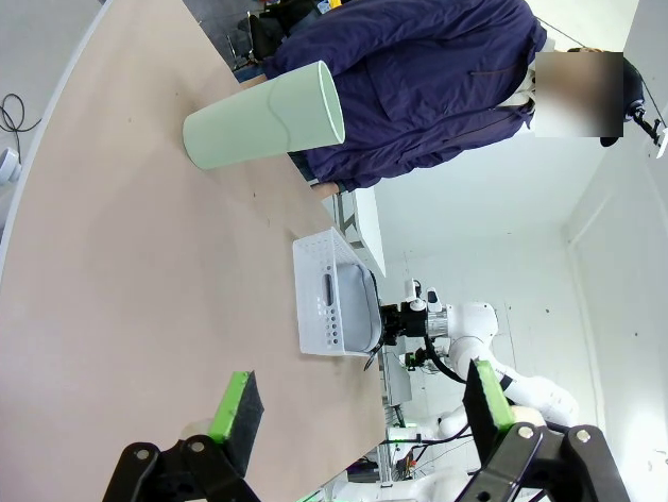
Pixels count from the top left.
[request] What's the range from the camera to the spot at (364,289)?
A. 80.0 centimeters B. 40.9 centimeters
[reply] A
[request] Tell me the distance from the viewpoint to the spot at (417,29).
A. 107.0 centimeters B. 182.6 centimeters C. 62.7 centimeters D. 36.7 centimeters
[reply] C
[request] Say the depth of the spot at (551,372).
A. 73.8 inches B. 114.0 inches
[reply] B
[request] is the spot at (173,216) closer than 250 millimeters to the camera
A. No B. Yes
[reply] A
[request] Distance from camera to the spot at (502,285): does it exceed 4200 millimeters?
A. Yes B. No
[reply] B
